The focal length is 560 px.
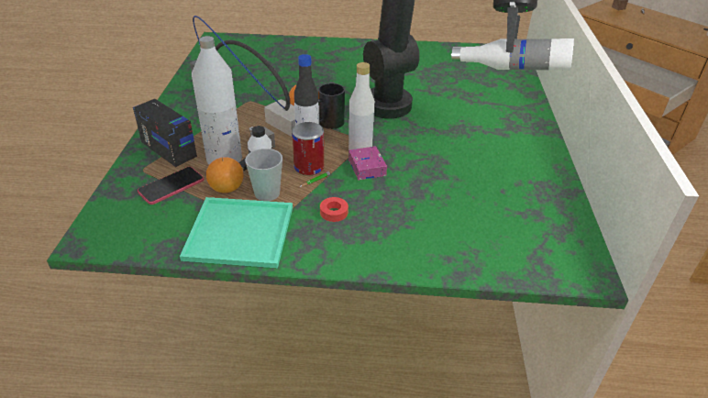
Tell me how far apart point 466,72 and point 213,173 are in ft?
3.06

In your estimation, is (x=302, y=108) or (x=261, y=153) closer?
(x=261, y=153)

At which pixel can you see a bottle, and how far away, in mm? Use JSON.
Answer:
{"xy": [215, 104], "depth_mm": 1256}

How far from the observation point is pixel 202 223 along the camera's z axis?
3.949 feet

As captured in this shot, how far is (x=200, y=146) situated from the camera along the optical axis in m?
1.44

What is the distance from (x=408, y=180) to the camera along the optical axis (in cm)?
134.8

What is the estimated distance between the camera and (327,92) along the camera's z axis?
1.52 meters

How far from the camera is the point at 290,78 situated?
1.74 m

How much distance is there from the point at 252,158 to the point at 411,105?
53.7cm

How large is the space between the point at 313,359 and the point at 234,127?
795 mm

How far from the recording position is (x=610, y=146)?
120.0 centimetres

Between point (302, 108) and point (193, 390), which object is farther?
point (193, 390)

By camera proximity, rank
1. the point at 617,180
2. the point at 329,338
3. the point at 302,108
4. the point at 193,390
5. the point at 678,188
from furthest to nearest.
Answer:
the point at 329,338 > the point at 193,390 > the point at 302,108 > the point at 617,180 > the point at 678,188

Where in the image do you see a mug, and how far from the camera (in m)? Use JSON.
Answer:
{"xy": [331, 105], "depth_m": 1.470}

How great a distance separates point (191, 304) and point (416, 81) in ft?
3.43

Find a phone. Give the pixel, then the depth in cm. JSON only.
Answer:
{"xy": [170, 185], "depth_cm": 129.5}

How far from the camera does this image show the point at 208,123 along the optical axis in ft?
4.22

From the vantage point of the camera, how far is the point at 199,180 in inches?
51.72

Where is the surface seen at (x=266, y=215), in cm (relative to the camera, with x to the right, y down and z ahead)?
(-19.3, 3.5, 123.0)

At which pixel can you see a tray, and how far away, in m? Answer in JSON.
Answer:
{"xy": [238, 233], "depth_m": 1.182}

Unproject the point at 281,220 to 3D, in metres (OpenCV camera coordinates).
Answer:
(-0.159, 0.047, 1.217)
